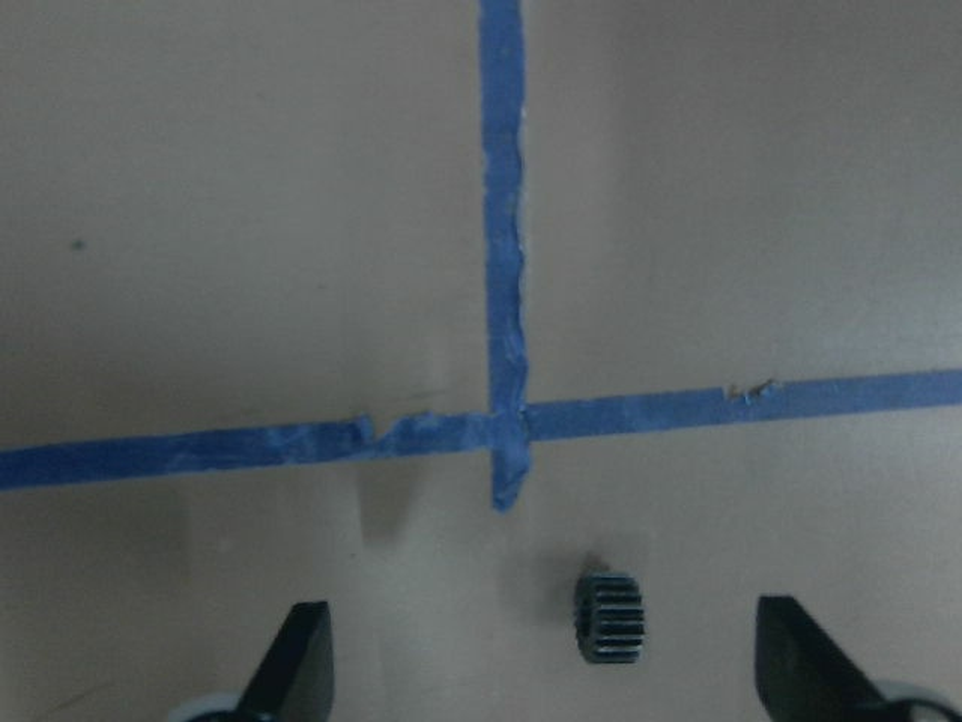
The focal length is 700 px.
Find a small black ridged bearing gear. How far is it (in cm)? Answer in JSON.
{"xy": [609, 612], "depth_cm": 16.8}
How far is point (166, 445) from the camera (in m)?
0.158
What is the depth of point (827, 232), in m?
0.167
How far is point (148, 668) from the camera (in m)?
0.171
